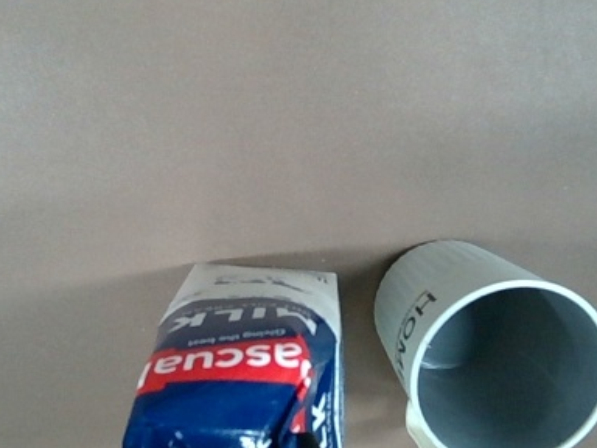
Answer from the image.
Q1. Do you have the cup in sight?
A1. Yes

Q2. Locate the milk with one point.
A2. (233, 377)

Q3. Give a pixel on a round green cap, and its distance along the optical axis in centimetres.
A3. I can't find the round green cap in this picture.

